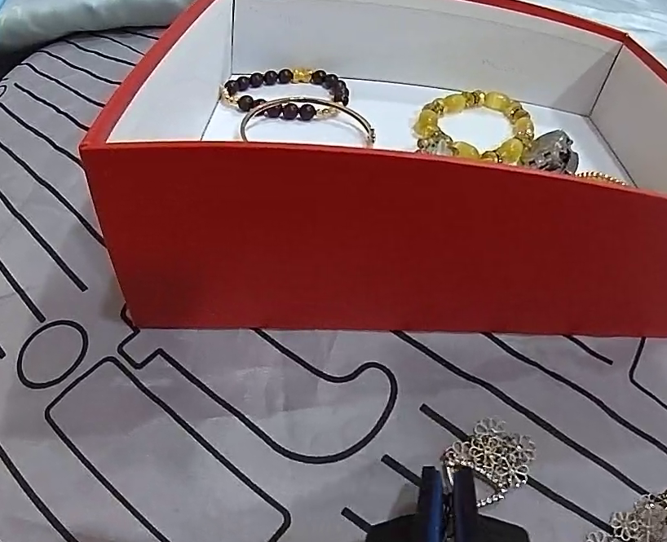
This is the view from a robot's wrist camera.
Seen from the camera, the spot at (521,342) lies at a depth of 15.7 centimetres.
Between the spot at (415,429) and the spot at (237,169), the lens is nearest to the spot at (237,169).
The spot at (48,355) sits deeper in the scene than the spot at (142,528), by 3.1 centimetres.
